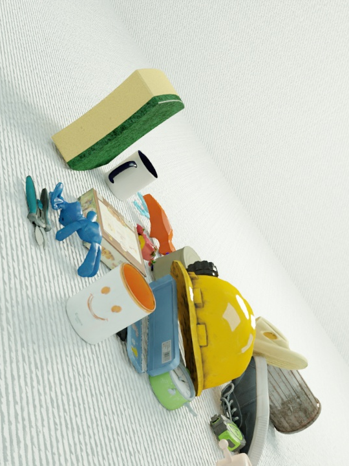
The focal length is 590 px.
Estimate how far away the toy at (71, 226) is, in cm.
97.6
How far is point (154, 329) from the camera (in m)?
0.964
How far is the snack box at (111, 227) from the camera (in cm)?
112.1
